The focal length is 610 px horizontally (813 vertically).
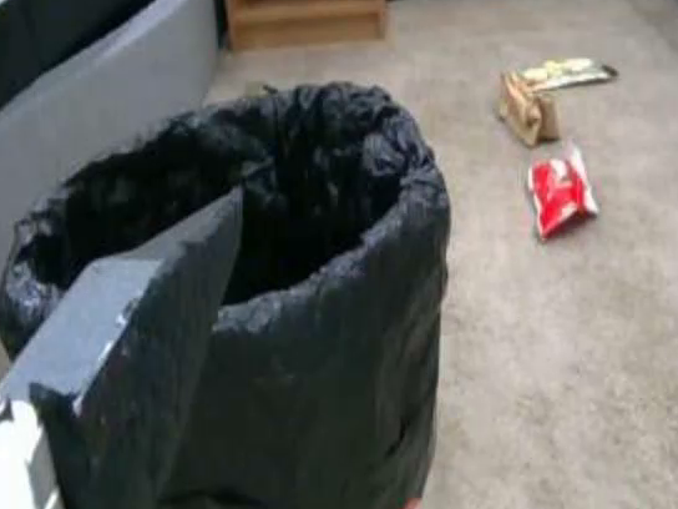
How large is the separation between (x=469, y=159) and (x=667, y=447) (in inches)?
21.83

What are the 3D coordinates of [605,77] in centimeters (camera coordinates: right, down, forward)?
(55.6, -27.8, 119.9)

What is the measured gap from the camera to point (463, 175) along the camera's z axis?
98.6 cm

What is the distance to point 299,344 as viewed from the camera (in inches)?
11.59

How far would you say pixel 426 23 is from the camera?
161.8 cm

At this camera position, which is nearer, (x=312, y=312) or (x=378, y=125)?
(x=312, y=312)

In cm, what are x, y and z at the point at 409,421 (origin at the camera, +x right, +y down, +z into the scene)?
(4.3, 7.5, 36.6)

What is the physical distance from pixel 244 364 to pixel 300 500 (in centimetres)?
7.4

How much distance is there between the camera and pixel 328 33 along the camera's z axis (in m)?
1.582

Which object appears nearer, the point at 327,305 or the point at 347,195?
the point at 327,305

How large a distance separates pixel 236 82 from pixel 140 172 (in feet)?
3.284

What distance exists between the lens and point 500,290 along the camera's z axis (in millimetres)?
760

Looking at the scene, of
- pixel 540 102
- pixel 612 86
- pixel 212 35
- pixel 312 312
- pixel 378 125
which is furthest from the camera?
pixel 212 35

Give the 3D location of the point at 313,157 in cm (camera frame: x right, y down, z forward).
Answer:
(-1.9, -6.0, 50.4)

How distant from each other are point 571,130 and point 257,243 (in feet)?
2.417

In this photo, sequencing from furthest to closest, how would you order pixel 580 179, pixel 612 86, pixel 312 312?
pixel 612 86, pixel 580 179, pixel 312 312

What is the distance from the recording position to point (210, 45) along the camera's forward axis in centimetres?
146.4

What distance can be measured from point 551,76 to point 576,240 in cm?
49.5

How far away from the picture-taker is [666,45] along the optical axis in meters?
1.306

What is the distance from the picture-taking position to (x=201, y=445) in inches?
12.69

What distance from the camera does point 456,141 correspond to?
1.082 meters

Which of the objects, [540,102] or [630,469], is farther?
[540,102]

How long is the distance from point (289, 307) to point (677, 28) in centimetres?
145.1
